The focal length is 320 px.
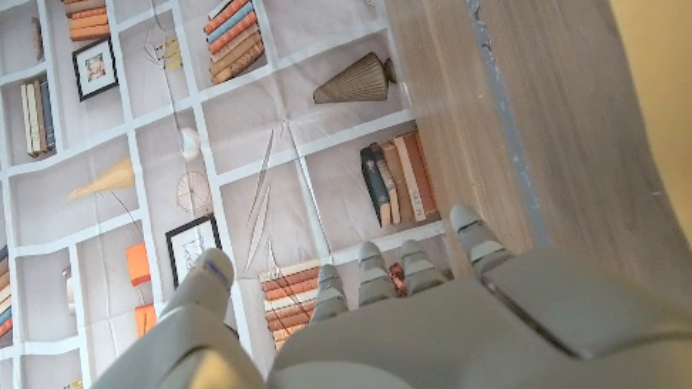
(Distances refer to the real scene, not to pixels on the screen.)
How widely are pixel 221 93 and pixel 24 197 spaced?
434 mm

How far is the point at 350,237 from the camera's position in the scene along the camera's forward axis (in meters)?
0.476

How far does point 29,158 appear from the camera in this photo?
0.565 m

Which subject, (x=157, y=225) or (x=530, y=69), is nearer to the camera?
(x=530, y=69)

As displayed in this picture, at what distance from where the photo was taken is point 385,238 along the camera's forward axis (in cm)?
47.3

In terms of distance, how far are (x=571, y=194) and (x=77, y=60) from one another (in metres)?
0.807

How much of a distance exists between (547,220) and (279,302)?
366 millimetres

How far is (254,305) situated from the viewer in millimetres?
463

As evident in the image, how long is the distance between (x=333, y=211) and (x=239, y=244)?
15.7 cm

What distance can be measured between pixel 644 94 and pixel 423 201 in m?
0.353

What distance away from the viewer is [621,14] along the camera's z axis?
135 millimetres

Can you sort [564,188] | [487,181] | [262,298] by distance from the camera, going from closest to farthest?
[564,188] → [487,181] → [262,298]

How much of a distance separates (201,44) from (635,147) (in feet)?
2.011

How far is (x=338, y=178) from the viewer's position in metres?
0.495

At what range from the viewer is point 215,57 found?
1.831 feet

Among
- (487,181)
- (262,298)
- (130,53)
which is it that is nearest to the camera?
(487,181)

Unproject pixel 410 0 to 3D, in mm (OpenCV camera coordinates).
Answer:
(72, -205, 399)

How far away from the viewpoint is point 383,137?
0.504 metres

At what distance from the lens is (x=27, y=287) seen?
20.06 inches

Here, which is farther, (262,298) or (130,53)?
(130,53)

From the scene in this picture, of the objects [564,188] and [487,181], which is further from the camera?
[487,181]

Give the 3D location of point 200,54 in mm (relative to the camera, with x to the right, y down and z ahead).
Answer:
(-263, -227, 563)

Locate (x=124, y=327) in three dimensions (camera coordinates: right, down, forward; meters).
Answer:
(-0.368, 0.202, 0.473)
